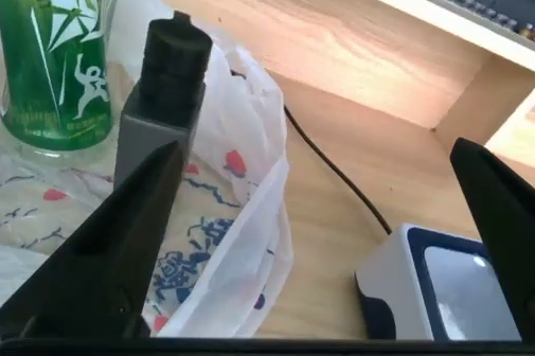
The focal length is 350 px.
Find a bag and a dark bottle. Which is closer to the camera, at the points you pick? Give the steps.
Bag: pixel (226, 254), depth ~ 20.9 cm
Dark bottle: pixel (160, 112), depth ~ 17.7 cm
Comparison: 17.7 < 20.9
Closer: dark bottle
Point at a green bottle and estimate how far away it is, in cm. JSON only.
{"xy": [54, 6], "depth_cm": 18.6}
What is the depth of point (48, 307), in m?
0.061
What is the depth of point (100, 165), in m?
0.267
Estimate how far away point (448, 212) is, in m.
0.412
